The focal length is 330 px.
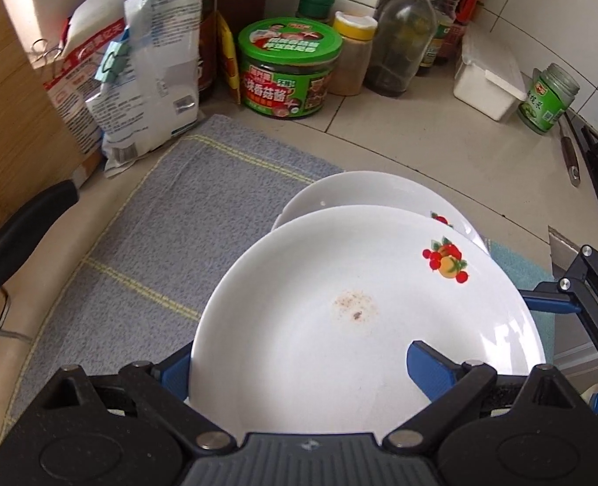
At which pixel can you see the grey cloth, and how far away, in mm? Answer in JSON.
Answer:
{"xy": [182, 217], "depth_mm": 247}

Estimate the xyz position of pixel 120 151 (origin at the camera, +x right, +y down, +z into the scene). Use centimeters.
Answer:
(-15.5, -8.2, 24.8)

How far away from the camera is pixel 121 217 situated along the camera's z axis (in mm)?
237

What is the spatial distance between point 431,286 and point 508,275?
166 millimetres

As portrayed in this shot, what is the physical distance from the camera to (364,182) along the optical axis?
0.24 m

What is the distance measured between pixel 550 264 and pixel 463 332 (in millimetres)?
239

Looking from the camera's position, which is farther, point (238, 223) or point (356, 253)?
point (238, 223)

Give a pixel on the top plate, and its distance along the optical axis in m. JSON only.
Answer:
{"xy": [357, 305], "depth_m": 0.160}

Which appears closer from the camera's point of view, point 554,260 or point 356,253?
point 356,253

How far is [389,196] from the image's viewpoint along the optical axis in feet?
0.82

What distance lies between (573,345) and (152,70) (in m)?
1.05

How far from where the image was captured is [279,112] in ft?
1.02

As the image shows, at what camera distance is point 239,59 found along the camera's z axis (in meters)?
0.28

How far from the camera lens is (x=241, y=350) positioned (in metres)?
0.14

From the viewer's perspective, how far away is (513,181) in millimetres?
345

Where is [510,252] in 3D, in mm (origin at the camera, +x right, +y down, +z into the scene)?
(213, 6, 281)

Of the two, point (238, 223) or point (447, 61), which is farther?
point (447, 61)

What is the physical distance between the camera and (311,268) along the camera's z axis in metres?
0.16

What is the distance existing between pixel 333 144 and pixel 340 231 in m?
0.18
